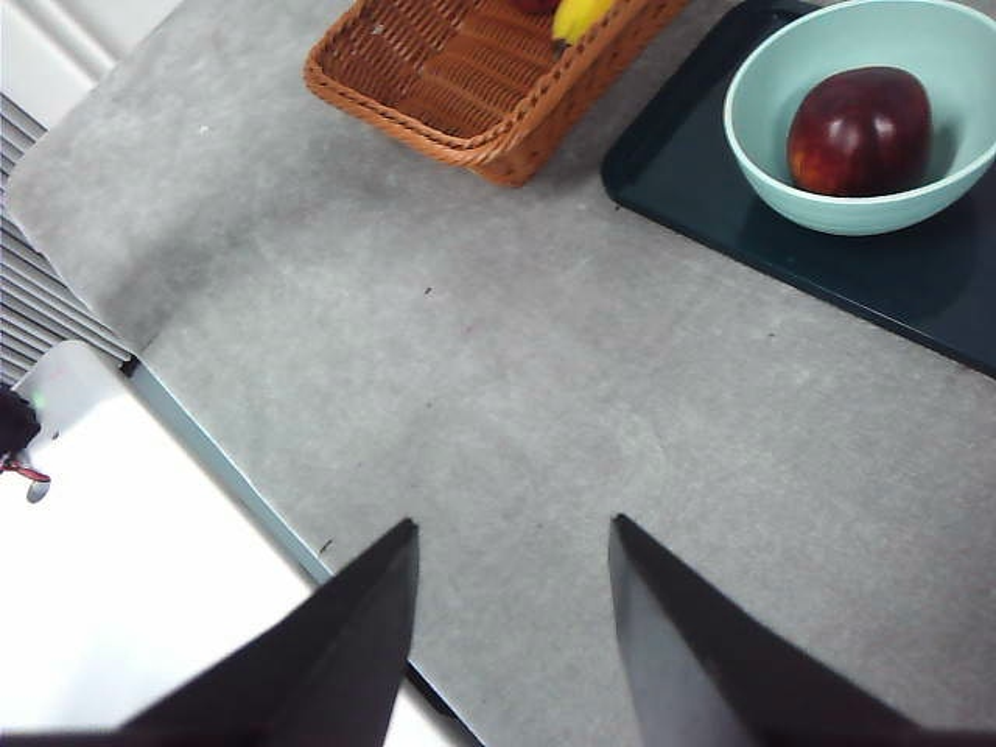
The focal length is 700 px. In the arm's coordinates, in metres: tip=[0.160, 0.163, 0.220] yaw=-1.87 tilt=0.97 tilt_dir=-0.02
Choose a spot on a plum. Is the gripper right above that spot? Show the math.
Plum: pixel (859, 128)
Where the gripper would land: (696, 687)
Error right in the picture ≈ 0.107 m
Error up in the picture ≈ 0.207 m
Picture right, in the arm's axes = (cos(yaw), sin(yaw)) = (cos(-1.87), sin(-1.87)) = (-0.295, -0.956)
Picture up, in the arm's axes = (-sin(yaw), cos(yaw)) = (0.956, -0.295)
Move = error right × picture right + error up × picture up = 0.107 × (-0.295, -0.956) + 0.207 × (0.956, -0.295) = (0.166, -0.163) m
New position = tip + move = (0.160, 0.163) + (0.166, -0.163) = (0.326, 0.000) m
Distance to move = √(0.166² + (-0.163)²) = 0.233 m
Lined up (within 0.02 m)? 0.233 ≥ 0.02, so no
